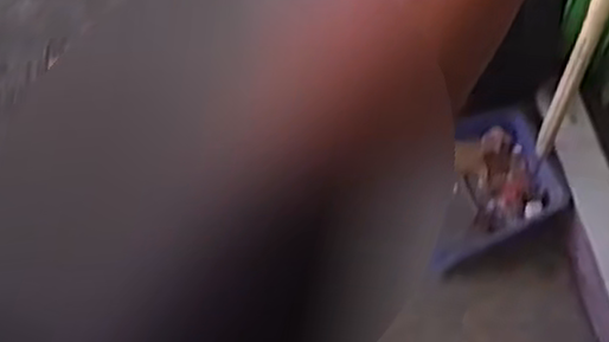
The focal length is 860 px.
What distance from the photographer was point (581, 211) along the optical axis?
169.5 centimetres

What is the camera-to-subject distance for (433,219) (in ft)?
5.56

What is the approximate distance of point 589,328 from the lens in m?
1.66

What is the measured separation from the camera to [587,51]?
149.7 centimetres

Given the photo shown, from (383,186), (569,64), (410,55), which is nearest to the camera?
(410,55)

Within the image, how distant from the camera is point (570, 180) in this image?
1.71 m

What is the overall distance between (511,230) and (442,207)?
0.18 meters

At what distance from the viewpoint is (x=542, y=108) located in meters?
1.77

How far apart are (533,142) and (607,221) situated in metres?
0.22

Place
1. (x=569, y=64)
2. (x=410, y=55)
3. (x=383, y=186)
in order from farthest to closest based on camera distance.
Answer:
(x=383, y=186)
(x=569, y=64)
(x=410, y=55)

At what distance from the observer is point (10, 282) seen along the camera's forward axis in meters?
1.80

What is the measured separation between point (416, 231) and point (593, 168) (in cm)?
37.4

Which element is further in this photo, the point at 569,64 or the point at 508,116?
the point at 508,116

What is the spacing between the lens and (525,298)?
5.737 feet

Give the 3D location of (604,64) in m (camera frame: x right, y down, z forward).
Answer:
(0.615, -0.218, 1.746)

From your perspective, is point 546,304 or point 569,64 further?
point 546,304

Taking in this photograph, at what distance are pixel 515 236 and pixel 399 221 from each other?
249 mm

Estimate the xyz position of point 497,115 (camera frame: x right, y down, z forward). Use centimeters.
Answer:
(40.5, -11.7, 180.5)

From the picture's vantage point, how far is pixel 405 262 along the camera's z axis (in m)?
1.71

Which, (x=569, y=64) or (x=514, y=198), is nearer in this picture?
(x=569, y=64)

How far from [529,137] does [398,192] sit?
32.5 centimetres

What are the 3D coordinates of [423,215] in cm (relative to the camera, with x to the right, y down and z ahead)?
(23.4, 8.8, 169.3)

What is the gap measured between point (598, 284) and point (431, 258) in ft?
1.04
